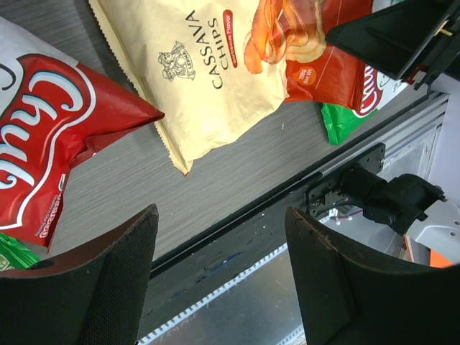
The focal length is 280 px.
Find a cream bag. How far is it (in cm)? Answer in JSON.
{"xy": [182, 50], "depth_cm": 22.6}
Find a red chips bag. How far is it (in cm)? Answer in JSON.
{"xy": [65, 111], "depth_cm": 20.5}
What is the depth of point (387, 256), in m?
0.080
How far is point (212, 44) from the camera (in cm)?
23.7
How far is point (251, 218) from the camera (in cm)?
45.1
